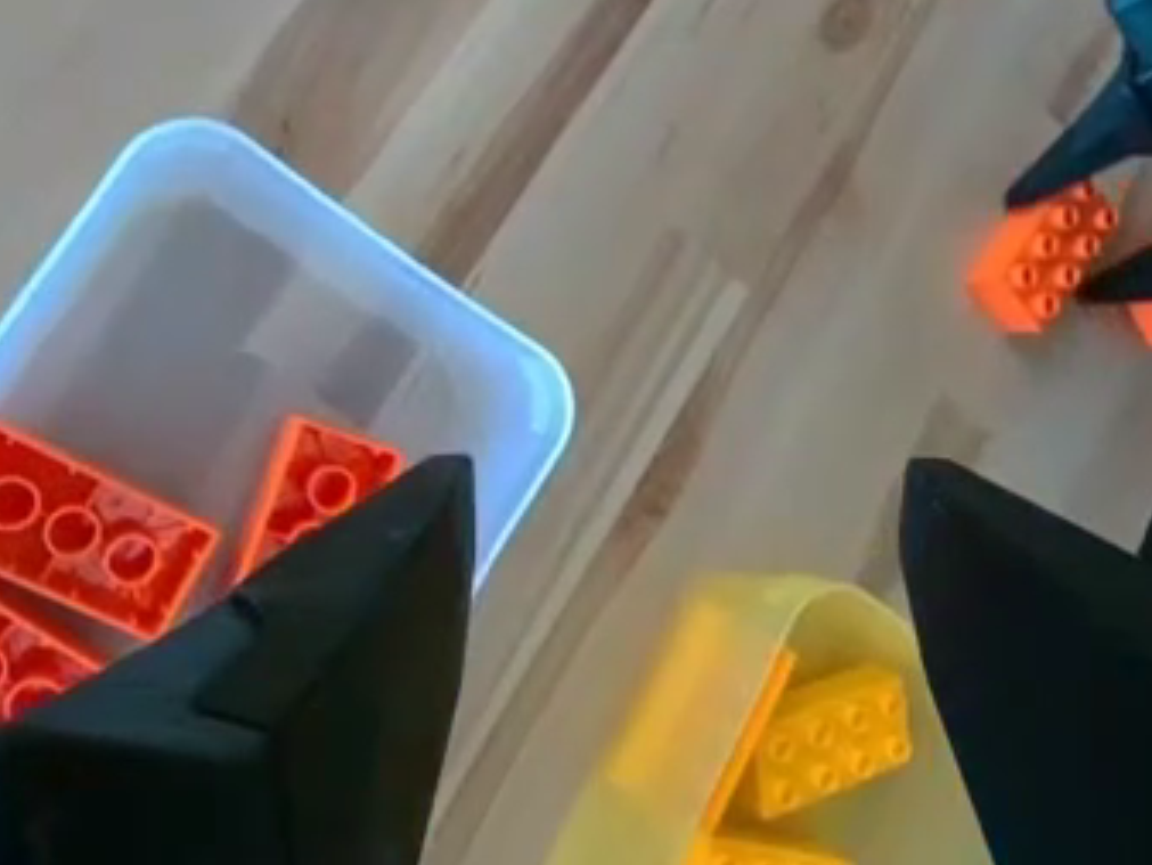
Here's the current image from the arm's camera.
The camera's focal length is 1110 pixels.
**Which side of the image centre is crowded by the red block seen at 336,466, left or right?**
Left

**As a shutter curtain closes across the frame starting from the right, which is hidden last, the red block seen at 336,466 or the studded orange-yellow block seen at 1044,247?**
The red block

